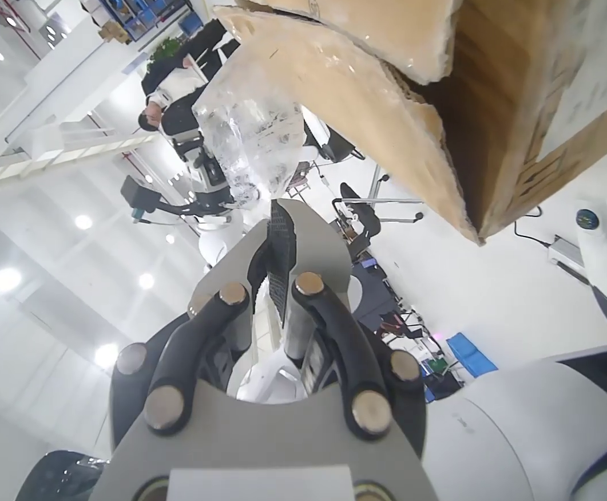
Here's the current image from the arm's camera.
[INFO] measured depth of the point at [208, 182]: 0.37 m
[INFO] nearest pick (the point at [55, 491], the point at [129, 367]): the point at [129, 367]
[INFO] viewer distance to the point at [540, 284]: 1.47 m
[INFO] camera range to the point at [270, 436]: 0.06 m
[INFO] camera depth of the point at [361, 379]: 0.07 m
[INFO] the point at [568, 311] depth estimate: 1.37 m
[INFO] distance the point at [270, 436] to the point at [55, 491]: 0.53 m
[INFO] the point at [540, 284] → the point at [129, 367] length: 1.89 m
